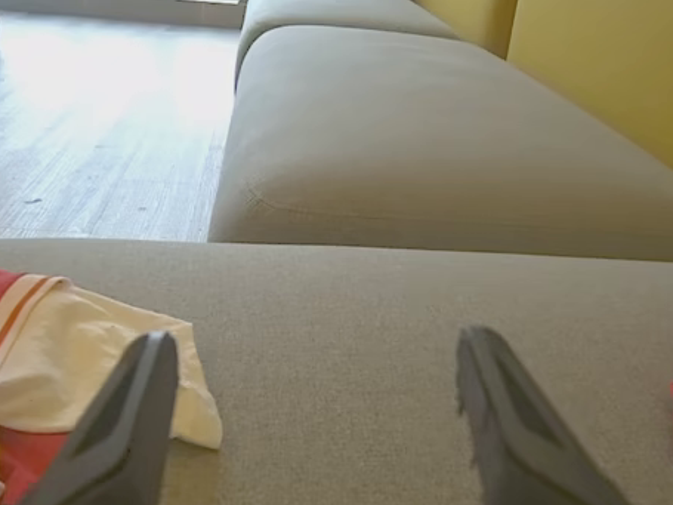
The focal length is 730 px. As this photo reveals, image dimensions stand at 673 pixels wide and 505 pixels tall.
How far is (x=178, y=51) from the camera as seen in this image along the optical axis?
10.361 feet

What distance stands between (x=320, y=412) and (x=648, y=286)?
278 mm

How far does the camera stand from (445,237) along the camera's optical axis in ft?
2.38

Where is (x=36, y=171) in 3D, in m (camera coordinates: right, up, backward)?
(-0.708, 0.192, -1.694)

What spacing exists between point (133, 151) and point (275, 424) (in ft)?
5.48

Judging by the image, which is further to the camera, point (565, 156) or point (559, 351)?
point (565, 156)

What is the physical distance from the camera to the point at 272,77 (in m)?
1.17

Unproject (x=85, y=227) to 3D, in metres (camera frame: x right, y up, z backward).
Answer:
(-0.505, 0.050, -1.443)

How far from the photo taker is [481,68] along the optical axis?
133.8cm

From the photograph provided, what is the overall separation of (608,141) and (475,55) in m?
0.59

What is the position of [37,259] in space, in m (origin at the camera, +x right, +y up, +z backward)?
(-0.200, -0.005, -0.478)

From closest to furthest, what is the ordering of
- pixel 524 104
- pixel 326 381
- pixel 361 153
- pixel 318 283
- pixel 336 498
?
pixel 336 498, pixel 326 381, pixel 318 283, pixel 361 153, pixel 524 104

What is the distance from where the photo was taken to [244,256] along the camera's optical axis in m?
0.50

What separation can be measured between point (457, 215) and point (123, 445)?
673 mm

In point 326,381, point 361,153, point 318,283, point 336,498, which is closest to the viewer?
point 336,498

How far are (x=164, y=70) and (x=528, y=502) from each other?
9.543 feet

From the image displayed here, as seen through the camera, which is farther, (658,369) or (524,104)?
(524,104)

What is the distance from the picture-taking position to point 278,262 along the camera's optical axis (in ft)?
1.62

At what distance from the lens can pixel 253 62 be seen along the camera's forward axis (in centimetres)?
137.9

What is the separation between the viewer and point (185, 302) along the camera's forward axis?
0.43 meters

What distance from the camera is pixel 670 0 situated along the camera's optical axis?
1067 mm

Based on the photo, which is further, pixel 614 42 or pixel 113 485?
pixel 614 42

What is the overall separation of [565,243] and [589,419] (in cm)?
42.0
